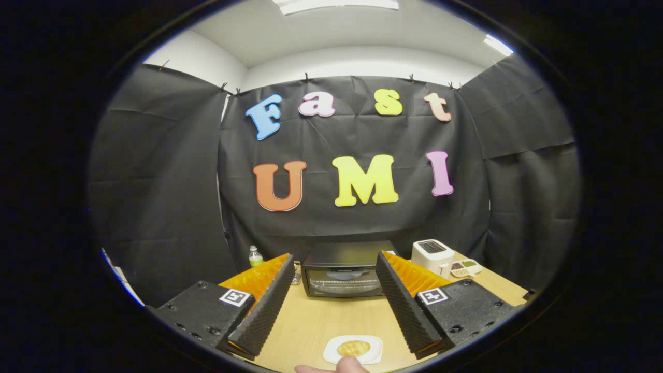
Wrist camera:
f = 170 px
Query: Which is closer to where the photo was taken from, the bottle @ x=255, y=256 or the white toaster @ x=433, y=256?
Result: the white toaster
Query: Depth check: which is nearer the camera, the spot at pixel x=267, y=118 or the closed toaster oven @ x=343, y=274?
Result: the closed toaster oven @ x=343, y=274
Query: Estimate the camera's range to the wooden table @ x=316, y=318.
Result: 0.391 m
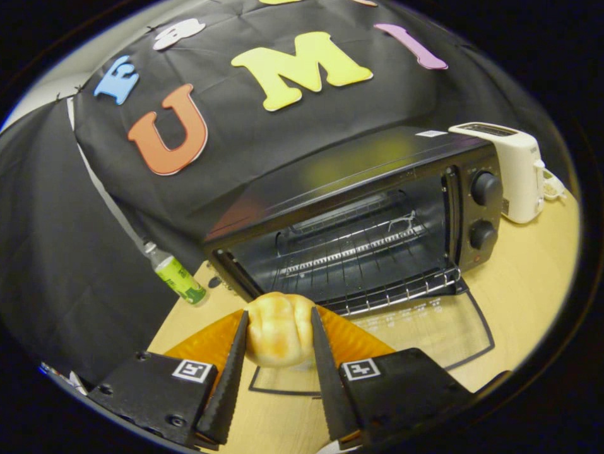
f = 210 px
Query: Which is closer to where the photo was taken from, the spot at pixel x=202, y=172 or the toaster oven @ x=363, y=214?
Result: the toaster oven @ x=363, y=214
Query: Depth check: which is nearer the camera, the spot at pixel x=164, y=191 or the small green-labelled bottle @ x=178, y=276?
Result: the small green-labelled bottle @ x=178, y=276
Query: Estimate the camera's range to the spot at pixel x=184, y=233.
Result: 0.624 m
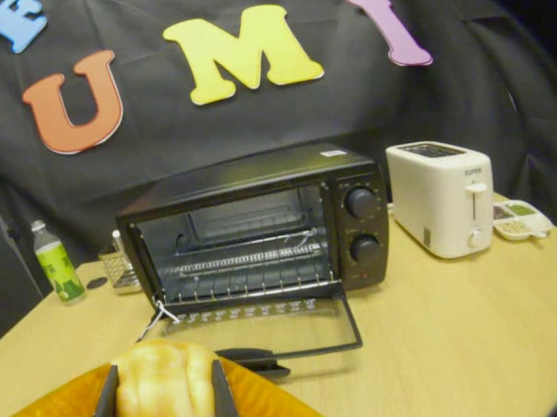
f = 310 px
Query: Which is closer to where the photo was taken from, the green-labelled bottle @ x=56, y=264 or the golden bread roll @ x=163, y=391?
Result: the golden bread roll
Query: Depth check: which is nearer the camera, the spot at pixel x=164, y=276 or the spot at pixel x=157, y=97?
Result: the spot at pixel x=164, y=276
Query: Estimate the camera's range to the black toaster oven @ x=261, y=226.
Result: 0.603 m
